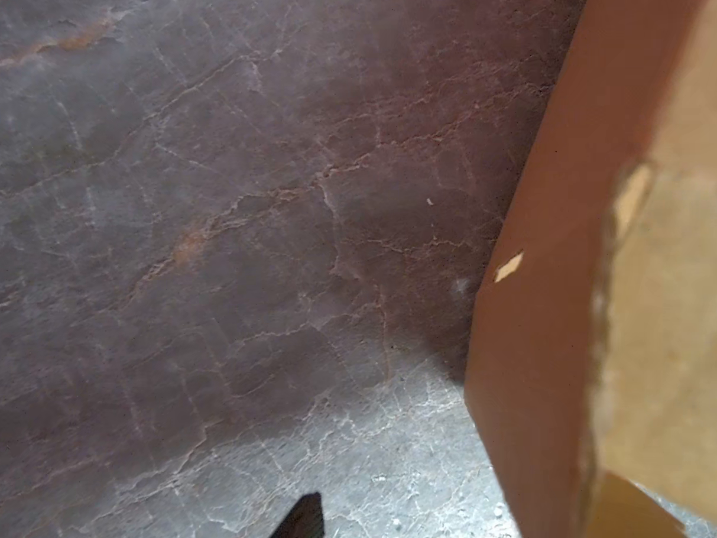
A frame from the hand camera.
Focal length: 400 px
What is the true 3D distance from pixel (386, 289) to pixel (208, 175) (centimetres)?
9.3
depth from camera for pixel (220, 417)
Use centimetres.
18.0
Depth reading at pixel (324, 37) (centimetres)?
20.7
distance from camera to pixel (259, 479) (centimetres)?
17.5
